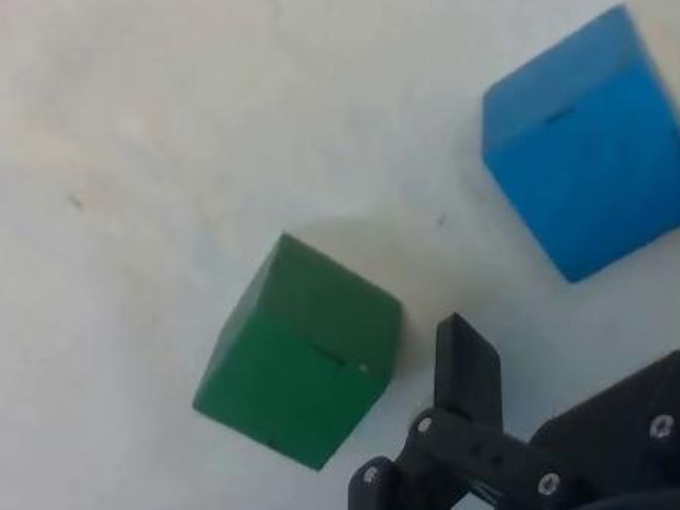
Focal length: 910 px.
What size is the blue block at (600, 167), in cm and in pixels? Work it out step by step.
Real size ≈ 6.6 cm
Endpoints: (539, 56), (643, 245)
Size in pixels = √((643 - 539)² + (245 - 56)²) = 216 px
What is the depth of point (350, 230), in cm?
31.8
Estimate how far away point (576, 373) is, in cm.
35.3
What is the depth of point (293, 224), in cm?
31.7
